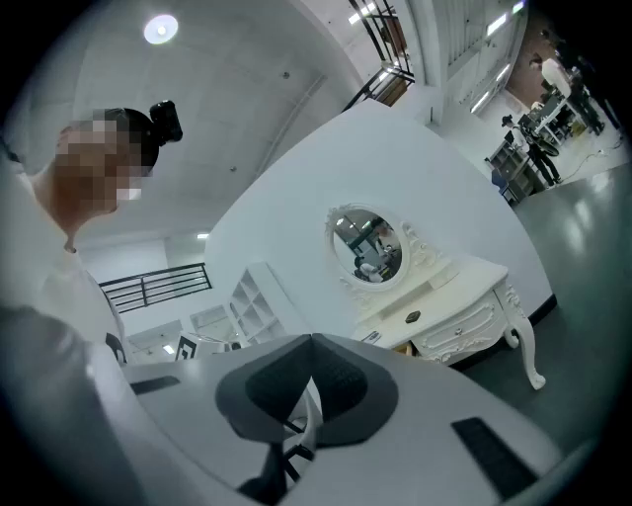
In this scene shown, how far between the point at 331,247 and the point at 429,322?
941 mm

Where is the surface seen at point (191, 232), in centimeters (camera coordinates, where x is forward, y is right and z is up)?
(346.9, -345.0, 76.6)

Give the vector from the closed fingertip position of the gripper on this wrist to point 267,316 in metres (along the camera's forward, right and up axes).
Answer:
(1.834, -0.636, -0.735)

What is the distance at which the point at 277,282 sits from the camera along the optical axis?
185.0 cm

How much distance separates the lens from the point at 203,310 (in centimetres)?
261.2

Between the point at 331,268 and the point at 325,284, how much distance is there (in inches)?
7.62

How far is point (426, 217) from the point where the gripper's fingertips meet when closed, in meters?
1.02

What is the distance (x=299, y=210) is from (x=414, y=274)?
1128 mm

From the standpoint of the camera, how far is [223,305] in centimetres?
293.6

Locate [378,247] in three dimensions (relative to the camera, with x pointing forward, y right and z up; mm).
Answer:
(1046, 482, 91)

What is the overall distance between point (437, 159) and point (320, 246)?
3.659ft

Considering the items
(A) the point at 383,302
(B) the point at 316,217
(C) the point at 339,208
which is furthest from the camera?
(B) the point at 316,217

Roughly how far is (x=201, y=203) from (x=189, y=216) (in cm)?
54.1

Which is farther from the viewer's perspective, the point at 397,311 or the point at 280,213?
the point at 280,213

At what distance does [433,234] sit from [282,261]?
1.48 meters

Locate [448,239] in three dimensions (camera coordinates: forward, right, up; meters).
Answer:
(0.717, 0.822, 0.123)

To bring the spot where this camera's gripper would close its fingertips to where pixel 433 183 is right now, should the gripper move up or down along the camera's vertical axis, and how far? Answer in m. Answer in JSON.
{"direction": "up", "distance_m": 0.518}

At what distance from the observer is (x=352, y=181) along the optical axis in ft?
3.34

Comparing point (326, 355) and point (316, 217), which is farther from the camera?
point (316, 217)

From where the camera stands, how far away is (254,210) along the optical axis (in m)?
1.95

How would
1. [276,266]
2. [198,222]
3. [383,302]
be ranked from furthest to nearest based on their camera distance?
[198,222], [276,266], [383,302]

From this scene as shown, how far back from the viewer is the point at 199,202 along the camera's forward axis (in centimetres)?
347.6

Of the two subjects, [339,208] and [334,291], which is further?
[334,291]

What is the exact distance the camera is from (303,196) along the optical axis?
134.0 centimetres

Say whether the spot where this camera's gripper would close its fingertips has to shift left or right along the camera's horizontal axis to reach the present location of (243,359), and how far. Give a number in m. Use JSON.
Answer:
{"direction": "left", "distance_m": 0.030}

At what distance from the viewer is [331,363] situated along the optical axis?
0.262 feet

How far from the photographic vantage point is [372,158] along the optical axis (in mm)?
880
